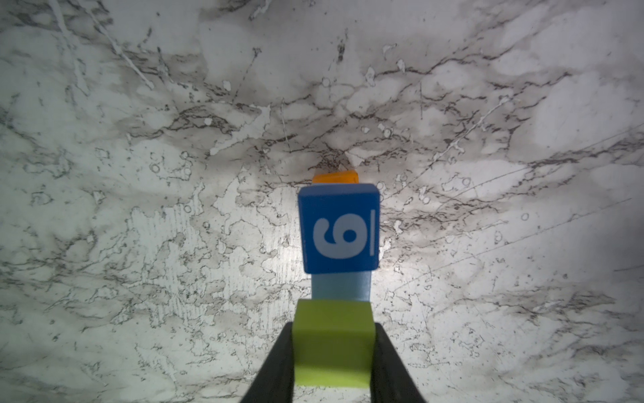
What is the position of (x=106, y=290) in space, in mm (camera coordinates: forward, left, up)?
(175, 176, -60)

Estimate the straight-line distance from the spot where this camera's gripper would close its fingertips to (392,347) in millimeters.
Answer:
28

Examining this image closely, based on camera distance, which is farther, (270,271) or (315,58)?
(270,271)

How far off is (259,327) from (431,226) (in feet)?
0.52

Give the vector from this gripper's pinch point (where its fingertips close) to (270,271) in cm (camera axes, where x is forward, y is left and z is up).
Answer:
(7.9, 4.6, 0.4)

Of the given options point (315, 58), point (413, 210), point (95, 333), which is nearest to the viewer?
point (315, 58)

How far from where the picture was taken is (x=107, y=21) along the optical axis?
12.5 centimetres

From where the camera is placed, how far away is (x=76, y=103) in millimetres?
137

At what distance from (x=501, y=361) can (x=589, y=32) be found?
239mm

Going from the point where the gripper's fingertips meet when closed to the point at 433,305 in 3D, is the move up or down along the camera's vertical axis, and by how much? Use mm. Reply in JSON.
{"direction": "down", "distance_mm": 24}

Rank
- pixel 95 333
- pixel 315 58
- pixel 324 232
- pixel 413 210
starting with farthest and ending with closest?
pixel 95 333
pixel 413 210
pixel 315 58
pixel 324 232

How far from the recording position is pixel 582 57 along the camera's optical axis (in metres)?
0.13

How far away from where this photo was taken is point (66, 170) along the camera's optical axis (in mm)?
148

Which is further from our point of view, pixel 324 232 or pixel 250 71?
pixel 250 71

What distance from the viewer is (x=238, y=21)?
4.96 inches

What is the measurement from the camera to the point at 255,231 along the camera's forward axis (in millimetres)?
163

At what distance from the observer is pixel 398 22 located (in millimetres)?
128

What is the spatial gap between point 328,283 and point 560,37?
18.5cm

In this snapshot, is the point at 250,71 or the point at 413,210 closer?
the point at 250,71

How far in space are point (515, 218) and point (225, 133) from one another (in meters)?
0.21

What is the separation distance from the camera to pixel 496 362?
0.675 feet

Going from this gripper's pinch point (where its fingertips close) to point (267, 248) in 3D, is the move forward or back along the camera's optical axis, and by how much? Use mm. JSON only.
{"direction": "forward", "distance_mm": 74}

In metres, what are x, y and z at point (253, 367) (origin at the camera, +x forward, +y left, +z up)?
(0.202, 0.070, -0.134)

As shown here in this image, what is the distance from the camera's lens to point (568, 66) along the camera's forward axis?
5.34 inches

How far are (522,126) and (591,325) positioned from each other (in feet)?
0.61

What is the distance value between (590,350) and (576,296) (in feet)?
0.21

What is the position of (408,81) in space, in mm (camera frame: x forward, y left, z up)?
(137, -47, 71)
